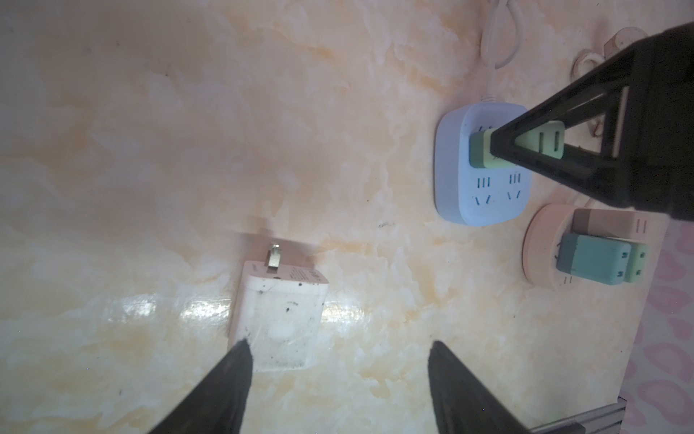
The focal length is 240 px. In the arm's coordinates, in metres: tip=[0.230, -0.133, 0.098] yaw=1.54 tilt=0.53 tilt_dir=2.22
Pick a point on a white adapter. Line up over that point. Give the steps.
White adapter: pixel (280, 299)
Going straight down, the gripper lands at: (292, 291)
Gap right in the picture ≈ -0.007 m
Gap up in the picture ≈ -0.003 m
Picture right, in the arm's axes = (cos(yaw), sin(yaw)) = (cos(1.54), sin(1.54)) = (0.031, 1.000)
Picture up, in the arm's axes = (-sin(yaw), cos(yaw)) = (-1.000, 0.031)
Move = gap right × picture right + gap up × picture up = -0.007 × (0.031, 1.000) + (-0.003) × (-1.000, 0.031) = (0.003, -0.007) m
Goal = tip + move = (0.230, -0.133) + (0.003, -0.007) = (0.233, -0.140) m
Length of the move = √(0.003² + (-0.007)²) = 0.008 m
Lined up to begin with (within 0.02 m)? 0.008 < 0.02, so yes
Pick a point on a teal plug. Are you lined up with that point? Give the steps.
Teal plug: pixel (594, 258)
Going straight down, the gripper lands at: (292, 291)
Gap right in the picture ≈ 0.304 m
Gap up in the picture ≈ -0.010 m, ignoring height (the point only appears above the landing spot because of the viewpoint)
Picture right, in the arm's axes = (cos(yaw), sin(yaw)) = (cos(1.54), sin(1.54)) = (0.031, 1.000)
Picture up, in the arm's axes = (-sin(yaw), cos(yaw)) = (-1.000, 0.031)
Move = gap right × picture right + gap up × picture up = 0.304 × (0.031, 1.000) + (-0.010) × (-1.000, 0.031) = (0.019, 0.304) m
Goal = tip + move = (0.230, -0.133) + (0.019, 0.304) = (0.249, 0.171) m
Length of the move = √(0.019² + 0.304²) = 0.305 m
Lined up (within 0.02 m)? 0.305 ≥ 0.02, so no
